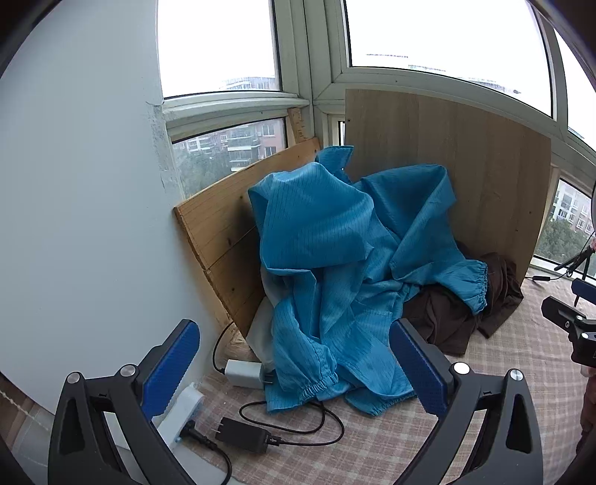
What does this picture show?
It shows a gripper's view of a crumpled blue garment on a checked cloth in a windowed corner, with wooden boards behind it and cables in front.
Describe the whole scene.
A blue garment with gathered cuffs lies in a crumpled heap on a checked cloth, with dark brown fabric beside it and wooden boards propped behind it. Around the heap are windows looking out on buildings and trees, with a plain pale wall on the left. Cables, a black power adapter and white plug-like items lie in front, between and near the gripper's two blue-padded fingers.
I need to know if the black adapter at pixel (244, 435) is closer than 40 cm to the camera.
yes
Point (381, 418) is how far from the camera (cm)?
approx. 25.2 cm
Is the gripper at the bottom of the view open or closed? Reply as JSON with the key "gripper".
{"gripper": "open"}
